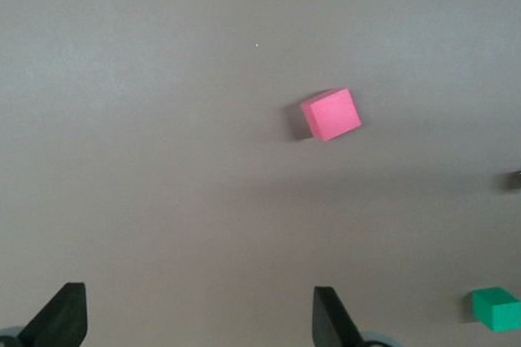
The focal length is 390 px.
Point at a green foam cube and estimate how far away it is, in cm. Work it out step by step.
Position in the image: (496, 307)
Endpoints: (497, 287), (497, 331)
Size in the image = 331 - 287 = 44 px
True size ≈ 7.3 cm
Depth = focal length * true size / size in the image = 390 * 7.3 / 44 = 64.7 cm
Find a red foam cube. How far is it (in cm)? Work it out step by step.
Position in the image: (331, 112)
Endpoints: (307, 123), (353, 104)
Size in the image = sqrt((353 - 307)^2 + (123 - 104)^2) = 50 px
True size ≈ 7.2 cm
Depth = focal length * true size / size in the image = 390 * 7.2 / 50 = 56.2 cm
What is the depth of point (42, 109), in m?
0.603
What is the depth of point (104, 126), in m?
0.611
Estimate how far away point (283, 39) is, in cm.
59.6
